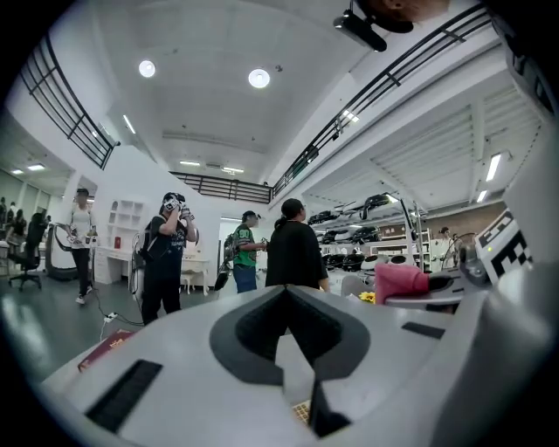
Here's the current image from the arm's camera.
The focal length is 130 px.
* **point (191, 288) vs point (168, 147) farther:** Point (168, 147).
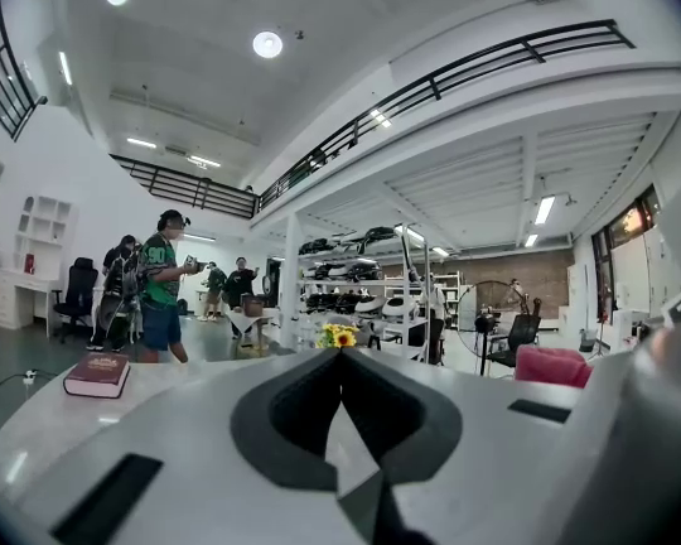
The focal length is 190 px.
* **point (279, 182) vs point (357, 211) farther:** Point (279, 182).
